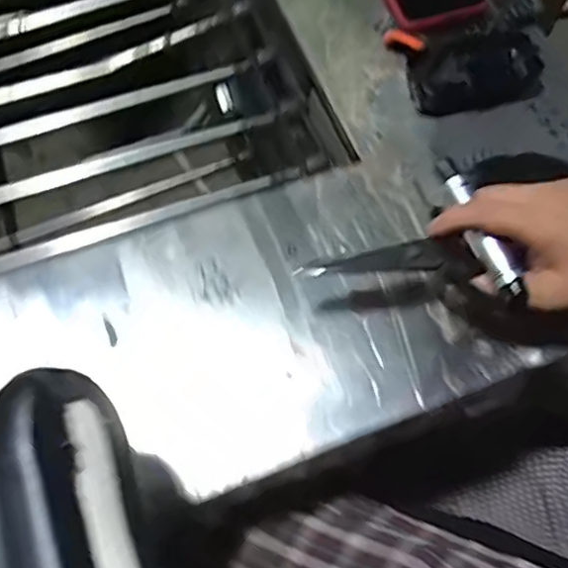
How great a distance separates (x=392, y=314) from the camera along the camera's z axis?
1.521ft

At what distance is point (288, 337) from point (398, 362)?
8.1 cm

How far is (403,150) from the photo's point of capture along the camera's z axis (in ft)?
1.719

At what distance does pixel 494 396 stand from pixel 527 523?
0.251m

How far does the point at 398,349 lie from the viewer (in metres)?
0.450

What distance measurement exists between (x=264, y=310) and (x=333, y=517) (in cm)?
18.8

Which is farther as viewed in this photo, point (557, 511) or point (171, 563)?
point (557, 511)

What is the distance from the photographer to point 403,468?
67.8cm

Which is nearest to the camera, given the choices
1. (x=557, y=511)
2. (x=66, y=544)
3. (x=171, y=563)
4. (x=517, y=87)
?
(x=66, y=544)

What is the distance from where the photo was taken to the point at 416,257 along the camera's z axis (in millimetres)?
423

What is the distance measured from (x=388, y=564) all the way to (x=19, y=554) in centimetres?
30.8

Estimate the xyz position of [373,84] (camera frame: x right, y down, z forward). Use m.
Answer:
(0.076, -0.169, 0.552)

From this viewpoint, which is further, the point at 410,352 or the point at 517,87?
the point at 517,87

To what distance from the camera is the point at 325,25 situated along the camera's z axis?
0.586m

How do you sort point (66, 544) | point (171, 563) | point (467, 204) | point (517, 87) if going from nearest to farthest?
1. point (66, 544)
2. point (467, 204)
3. point (171, 563)
4. point (517, 87)

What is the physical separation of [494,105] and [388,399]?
277 mm

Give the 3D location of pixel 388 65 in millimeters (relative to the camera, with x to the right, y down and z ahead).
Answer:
(90, -186, 557)

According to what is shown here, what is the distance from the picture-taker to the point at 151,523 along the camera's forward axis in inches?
19.72

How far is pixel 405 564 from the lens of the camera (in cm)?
47.1

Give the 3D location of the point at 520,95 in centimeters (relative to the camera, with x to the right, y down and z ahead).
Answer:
(20.2, -16.0, 55.4)

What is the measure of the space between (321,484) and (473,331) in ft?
0.624

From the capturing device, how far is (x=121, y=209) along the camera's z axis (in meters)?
0.866
